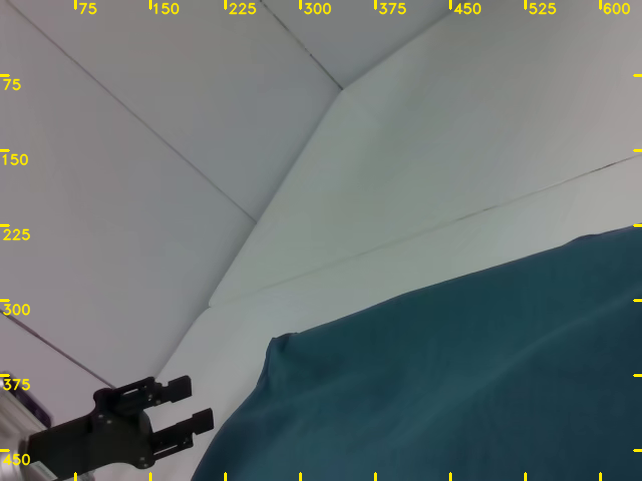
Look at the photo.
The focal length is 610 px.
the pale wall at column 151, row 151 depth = 1079 millimeters
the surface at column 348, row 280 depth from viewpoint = 691 millimeters
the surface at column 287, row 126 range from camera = 1271 millimeters
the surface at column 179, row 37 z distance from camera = 1160 millimeters
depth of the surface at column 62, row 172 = 980 millimeters
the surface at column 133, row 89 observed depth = 1084 millimeters
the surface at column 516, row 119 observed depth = 652 millimeters
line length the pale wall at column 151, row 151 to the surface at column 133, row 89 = 115 millimeters
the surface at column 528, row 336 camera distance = 394 millimeters
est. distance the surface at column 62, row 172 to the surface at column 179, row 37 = 360 millimeters
